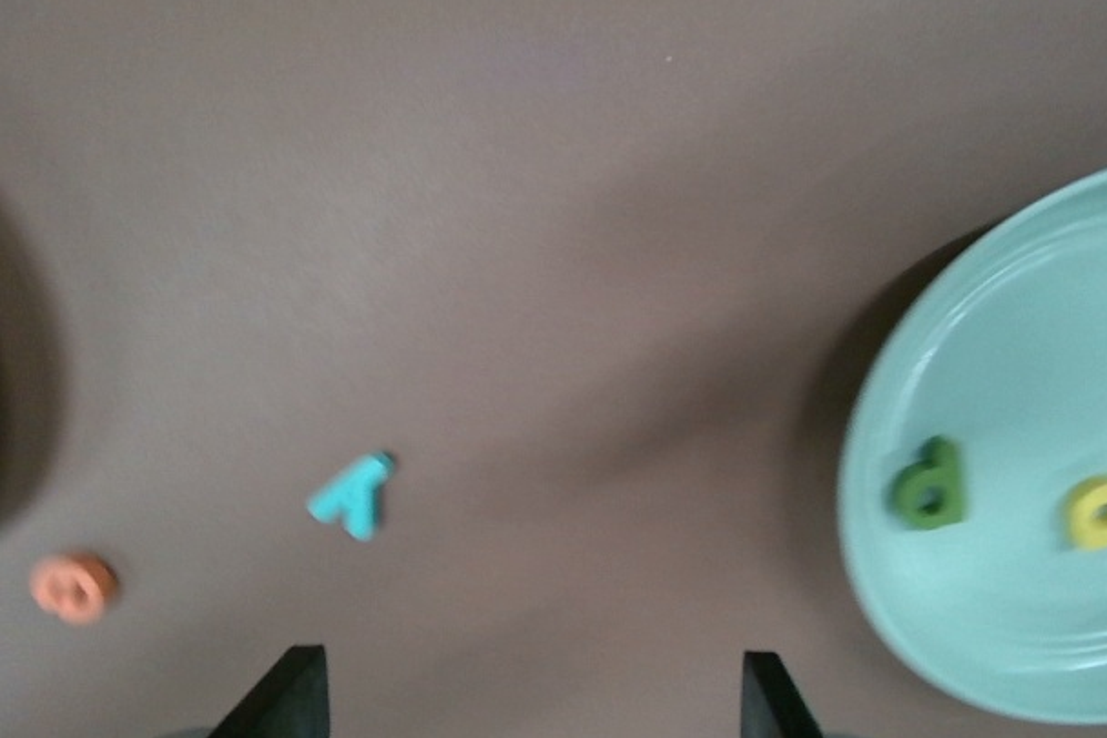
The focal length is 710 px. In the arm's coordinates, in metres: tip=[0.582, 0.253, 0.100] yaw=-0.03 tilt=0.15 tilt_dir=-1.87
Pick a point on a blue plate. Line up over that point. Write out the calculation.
Blue plate: pixel (1025, 359)
Going straight down, the gripper lands at: (566, 496)
Gap right in the picture ≈ 0.159 m
Gap up in the picture ≈ 0.054 m
Picture right, in the arm's axes = (cos(yaw), sin(yaw)) = (cos(-0.03), sin(-0.03)) = (1.000, -0.030)
Picture up, in the arm's axes = (-sin(yaw), cos(yaw)) = (0.030, 1.000)
Move = gap right × picture right + gap up × picture up = 0.159 × (1.000, -0.030) + 0.054 × (0.030, 1.000) = (0.161, 0.049) m
New position = tip + move = (0.582, 0.253) + (0.161, 0.049) = (0.743, 0.302) m
Distance to move = √(0.161² + 0.049²) = 0.168 m
Lined up already (within 0.02 m)? 0.168 ≥ 0.02, so no
